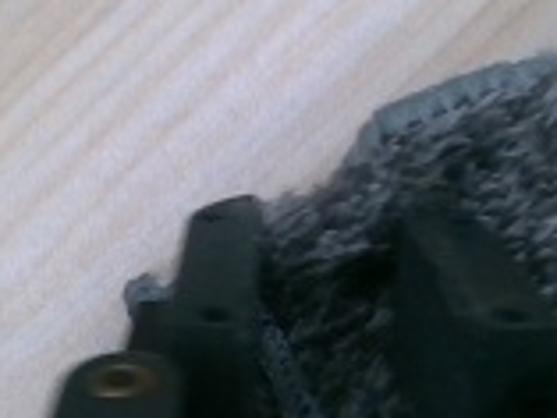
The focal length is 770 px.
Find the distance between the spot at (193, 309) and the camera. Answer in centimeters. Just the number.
7.9
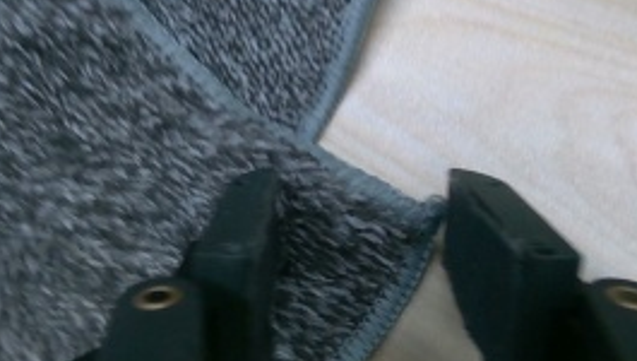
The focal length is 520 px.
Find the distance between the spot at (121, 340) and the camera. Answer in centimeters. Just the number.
6.1
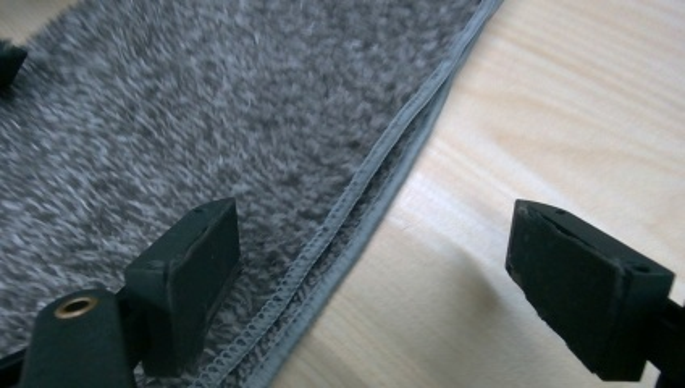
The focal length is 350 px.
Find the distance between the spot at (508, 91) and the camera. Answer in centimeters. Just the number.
14.5
